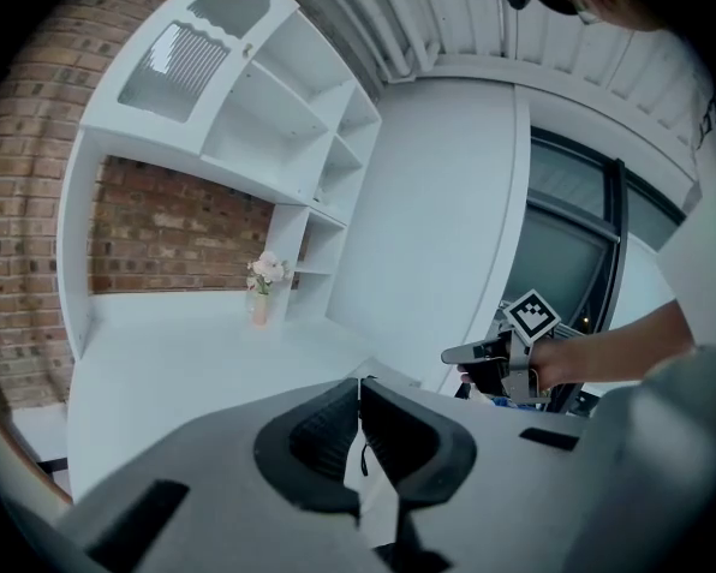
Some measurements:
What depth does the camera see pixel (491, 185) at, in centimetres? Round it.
approximately 80 centimetres
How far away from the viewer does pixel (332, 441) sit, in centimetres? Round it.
approximately 7 centimetres
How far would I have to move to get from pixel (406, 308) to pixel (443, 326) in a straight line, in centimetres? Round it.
approximately 23 centimetres
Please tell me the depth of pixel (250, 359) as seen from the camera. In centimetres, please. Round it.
approximately 46 centimetres
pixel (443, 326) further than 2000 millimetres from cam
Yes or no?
no
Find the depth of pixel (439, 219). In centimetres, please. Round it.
approximately 94 centimetres
